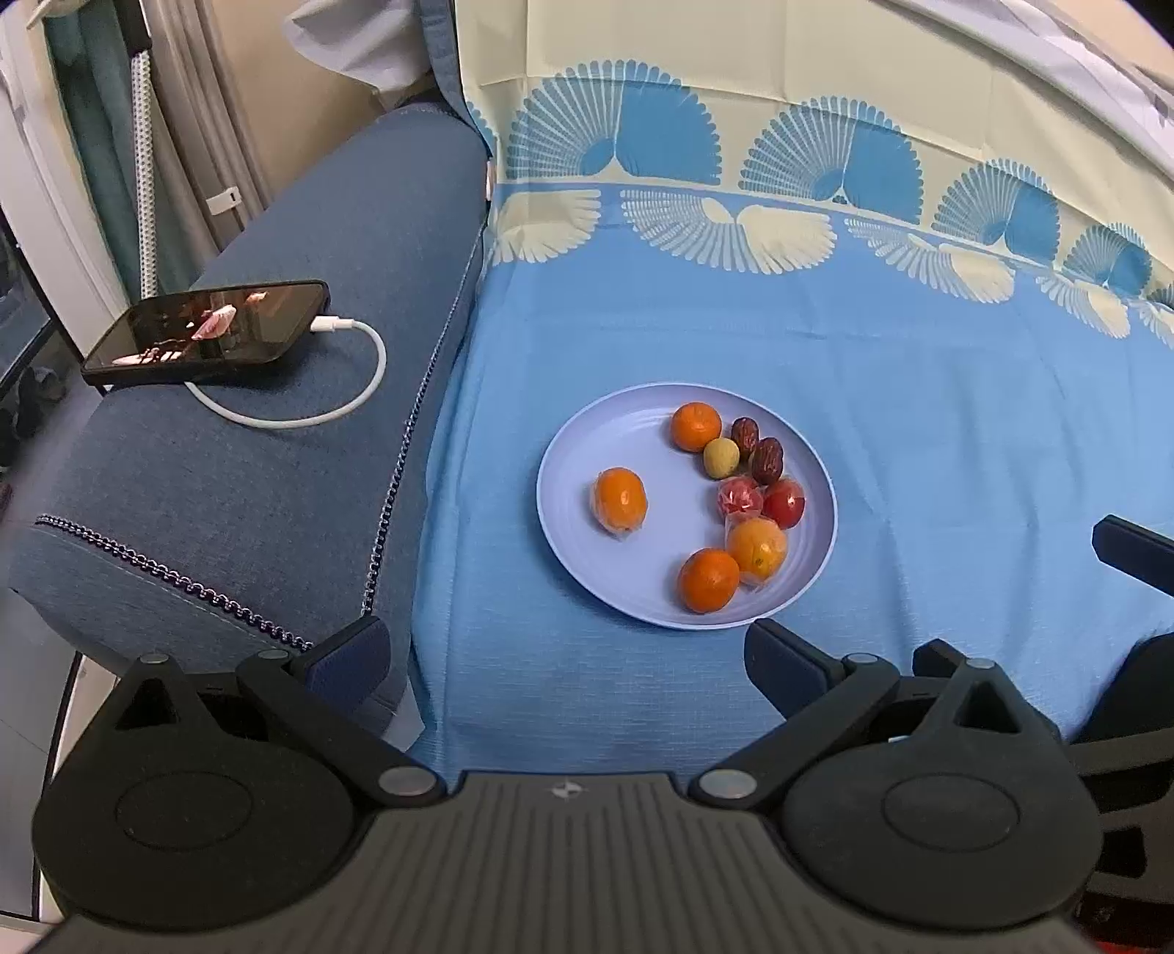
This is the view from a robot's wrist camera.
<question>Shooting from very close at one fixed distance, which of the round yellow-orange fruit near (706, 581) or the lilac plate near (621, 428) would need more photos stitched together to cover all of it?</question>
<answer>the lilac plate</answer>
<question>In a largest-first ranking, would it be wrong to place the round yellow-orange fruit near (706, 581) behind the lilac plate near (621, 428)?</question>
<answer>no</answer>
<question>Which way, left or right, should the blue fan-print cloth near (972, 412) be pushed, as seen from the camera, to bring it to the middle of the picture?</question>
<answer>left</answer>
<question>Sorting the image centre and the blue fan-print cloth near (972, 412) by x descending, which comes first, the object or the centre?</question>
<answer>the object</answer>
